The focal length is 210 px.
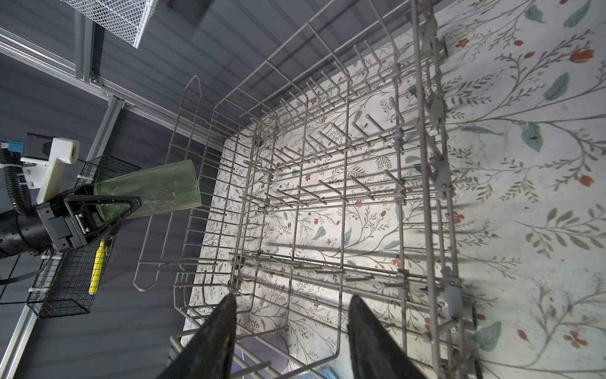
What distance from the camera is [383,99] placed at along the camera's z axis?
1.281 ft

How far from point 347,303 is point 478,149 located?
27.3 cm

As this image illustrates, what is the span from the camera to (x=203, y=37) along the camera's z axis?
1.639 ft

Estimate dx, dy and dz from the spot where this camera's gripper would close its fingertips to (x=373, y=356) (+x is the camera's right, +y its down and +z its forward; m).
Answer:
(0.026, 0.002, -0.026)

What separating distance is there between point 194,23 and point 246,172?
1.236 ft

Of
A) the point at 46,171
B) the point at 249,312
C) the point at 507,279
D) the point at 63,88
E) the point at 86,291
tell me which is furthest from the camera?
the point at 63,88

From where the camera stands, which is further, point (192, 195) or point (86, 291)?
point (86, 291)

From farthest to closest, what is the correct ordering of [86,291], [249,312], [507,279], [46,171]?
[86,291]
[249,312]
[46,171]
[507,279]

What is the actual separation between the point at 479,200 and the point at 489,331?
0.432ft

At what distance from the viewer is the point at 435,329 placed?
13.2cm

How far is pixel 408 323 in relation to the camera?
10.73 inches

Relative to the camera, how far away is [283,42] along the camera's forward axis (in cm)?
48.3

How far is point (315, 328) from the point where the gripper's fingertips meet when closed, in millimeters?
328

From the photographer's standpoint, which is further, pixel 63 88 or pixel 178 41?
pixel 63 88

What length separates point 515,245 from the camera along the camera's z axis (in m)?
0.224

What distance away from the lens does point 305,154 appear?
51.0cm

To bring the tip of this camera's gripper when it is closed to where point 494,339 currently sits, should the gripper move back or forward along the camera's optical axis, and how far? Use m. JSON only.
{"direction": "forward", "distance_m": 0.122}

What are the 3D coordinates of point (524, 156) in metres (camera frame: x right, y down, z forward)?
(0.260, -0.030, 0.237)

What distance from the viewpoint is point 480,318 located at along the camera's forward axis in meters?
0.228

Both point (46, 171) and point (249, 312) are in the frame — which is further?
point (249, 312)

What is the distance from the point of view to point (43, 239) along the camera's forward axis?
26.6cm

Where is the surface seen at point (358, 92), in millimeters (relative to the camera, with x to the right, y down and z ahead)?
(134, -180, 436)

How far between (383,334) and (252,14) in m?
0.535

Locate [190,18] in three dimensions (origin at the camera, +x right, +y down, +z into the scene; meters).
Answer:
(-0.224, -0.340, 0.462)

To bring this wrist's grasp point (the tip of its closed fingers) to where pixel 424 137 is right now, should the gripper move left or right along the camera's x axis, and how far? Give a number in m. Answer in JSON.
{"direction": "right", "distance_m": 0.103}

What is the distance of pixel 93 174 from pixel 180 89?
35.7 cm

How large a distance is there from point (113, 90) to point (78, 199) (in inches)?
23.89
